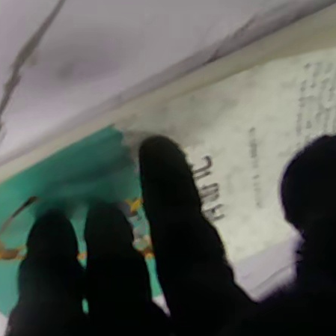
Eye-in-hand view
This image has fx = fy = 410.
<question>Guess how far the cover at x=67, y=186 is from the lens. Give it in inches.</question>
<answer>Its depth is about 6.1 inches.</answer>
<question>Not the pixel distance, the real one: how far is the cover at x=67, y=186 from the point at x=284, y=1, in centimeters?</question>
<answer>Straight line: 10.1 centimeters.</answer>
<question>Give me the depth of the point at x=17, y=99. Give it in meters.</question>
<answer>Its depth is about 0.122 meters.</answer>
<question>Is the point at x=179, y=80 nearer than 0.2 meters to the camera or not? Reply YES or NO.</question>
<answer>YES</answer>
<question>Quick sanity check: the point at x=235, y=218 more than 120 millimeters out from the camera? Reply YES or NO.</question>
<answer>YES</answer>
